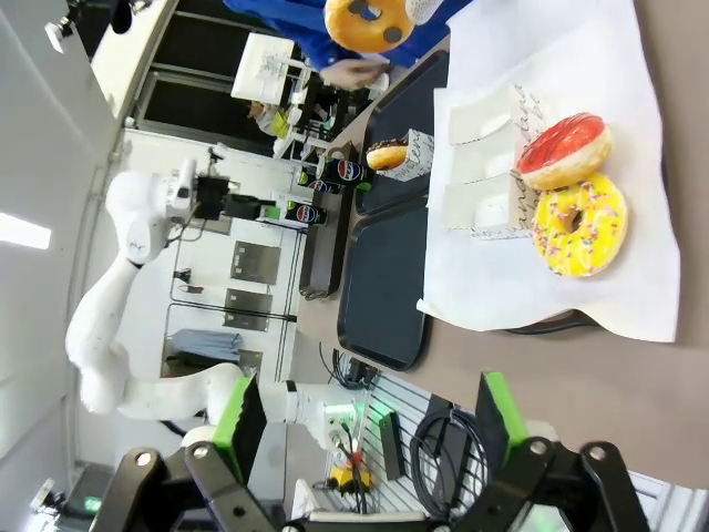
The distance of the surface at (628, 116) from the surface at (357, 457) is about 0.935 m.
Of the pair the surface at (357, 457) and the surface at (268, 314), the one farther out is the surface at (268, 314).
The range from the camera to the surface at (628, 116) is 0.259 m.
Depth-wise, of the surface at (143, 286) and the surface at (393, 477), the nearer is the surface at (393, 477).
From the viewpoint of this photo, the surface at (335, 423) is 1.002 m away.
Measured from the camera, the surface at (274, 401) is 0.986 m away.
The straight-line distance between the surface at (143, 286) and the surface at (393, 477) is 3.882 m.
